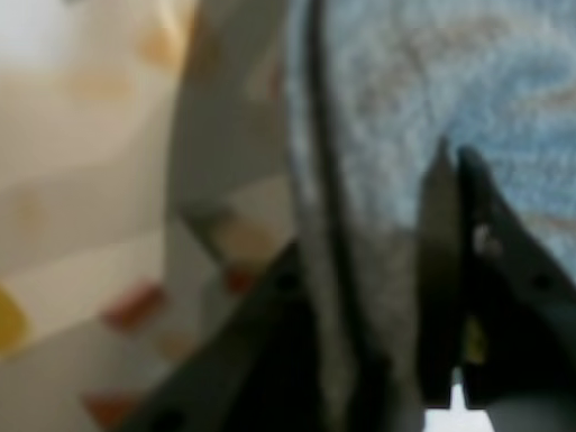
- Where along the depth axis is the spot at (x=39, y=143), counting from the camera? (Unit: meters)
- Depth: 0.099 m.
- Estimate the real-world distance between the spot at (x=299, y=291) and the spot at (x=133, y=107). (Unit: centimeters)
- The distance is about 3.9 cm.
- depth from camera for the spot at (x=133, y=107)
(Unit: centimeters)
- Depth: 10.2 cm.
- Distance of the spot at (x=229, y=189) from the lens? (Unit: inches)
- Its depth is about 4.3 in.
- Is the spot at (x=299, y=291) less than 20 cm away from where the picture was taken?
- yep
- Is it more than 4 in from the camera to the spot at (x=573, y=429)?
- nope
